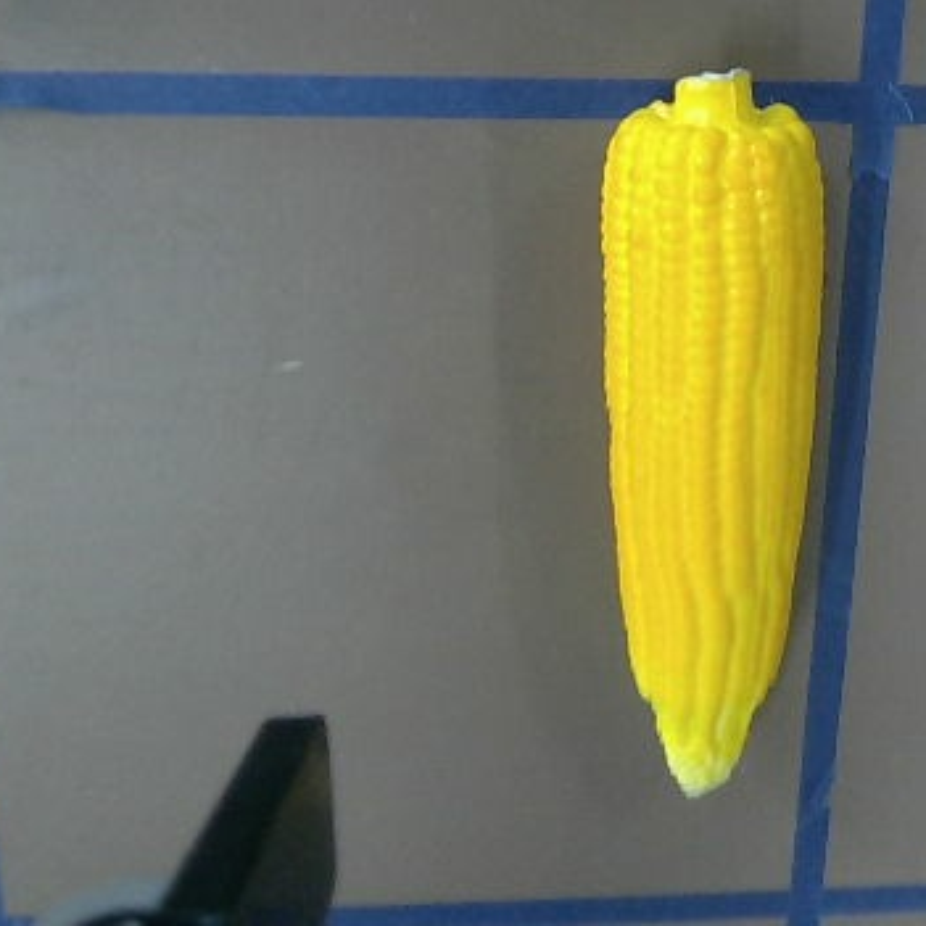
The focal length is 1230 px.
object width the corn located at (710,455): 4.8 cm
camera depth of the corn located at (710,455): 27.3 cm
